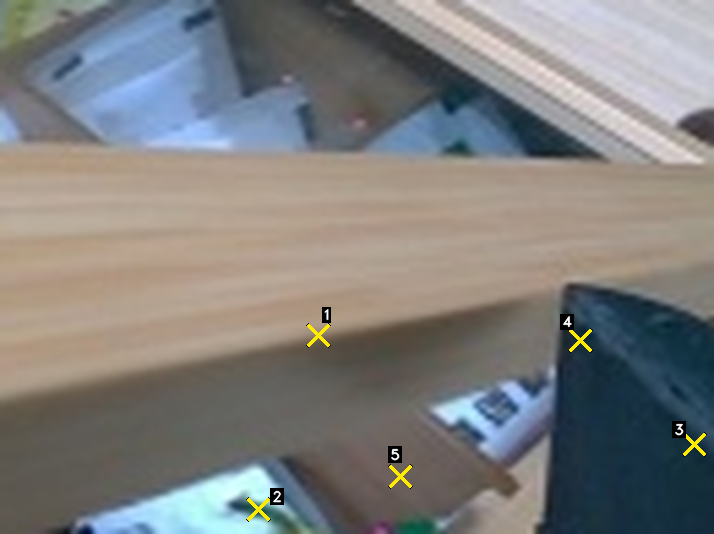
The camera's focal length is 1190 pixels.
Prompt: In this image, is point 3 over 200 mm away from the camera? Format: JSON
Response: {"value": false}

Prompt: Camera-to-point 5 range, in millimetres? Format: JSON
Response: {"value_mm": 206}

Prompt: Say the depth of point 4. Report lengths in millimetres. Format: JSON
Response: {"value_mm": 94}

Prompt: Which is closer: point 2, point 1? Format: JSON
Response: {"value": "point 1"}

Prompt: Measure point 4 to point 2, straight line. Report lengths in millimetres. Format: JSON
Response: {"value_mm": 115}

